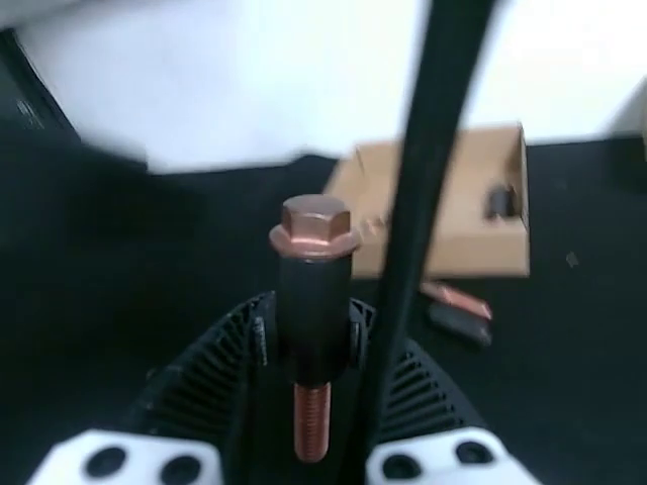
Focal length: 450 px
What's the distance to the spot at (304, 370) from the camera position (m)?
0.119 meters
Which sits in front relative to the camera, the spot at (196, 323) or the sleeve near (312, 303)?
The sleeve near (312, 303)
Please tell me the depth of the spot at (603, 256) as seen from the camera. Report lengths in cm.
28.7 centimeters
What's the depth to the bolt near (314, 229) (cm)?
10.5 centimeters
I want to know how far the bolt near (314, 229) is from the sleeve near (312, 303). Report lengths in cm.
1.8 centimeters
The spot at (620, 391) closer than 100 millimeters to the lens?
Nope
